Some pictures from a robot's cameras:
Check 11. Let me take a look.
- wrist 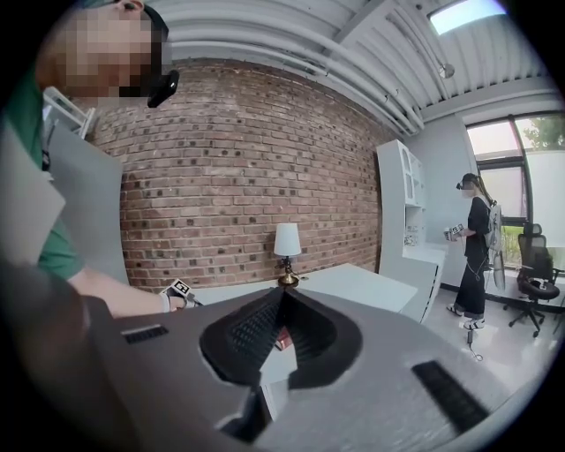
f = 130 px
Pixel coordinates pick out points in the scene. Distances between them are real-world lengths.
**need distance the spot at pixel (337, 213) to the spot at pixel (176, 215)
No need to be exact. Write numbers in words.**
one hundred twelve centimetres

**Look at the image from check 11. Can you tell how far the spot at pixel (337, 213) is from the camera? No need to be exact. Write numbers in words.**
one hundred four centimetres

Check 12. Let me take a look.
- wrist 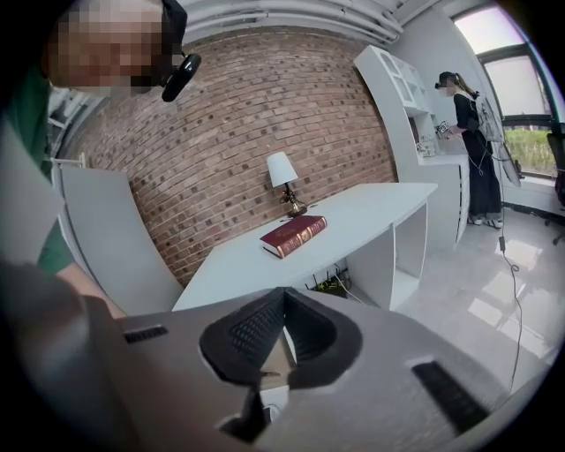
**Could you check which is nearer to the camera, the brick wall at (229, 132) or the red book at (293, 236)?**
the red book

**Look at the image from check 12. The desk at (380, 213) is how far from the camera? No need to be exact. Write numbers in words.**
forty-three centimetres

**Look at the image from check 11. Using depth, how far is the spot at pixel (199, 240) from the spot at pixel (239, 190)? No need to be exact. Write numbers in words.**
thirty-seven centimetres

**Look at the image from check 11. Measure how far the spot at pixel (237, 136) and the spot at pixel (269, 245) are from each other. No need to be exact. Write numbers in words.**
seventy-three centimetres

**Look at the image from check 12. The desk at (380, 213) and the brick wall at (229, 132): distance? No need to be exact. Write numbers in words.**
ninety-three centimetres

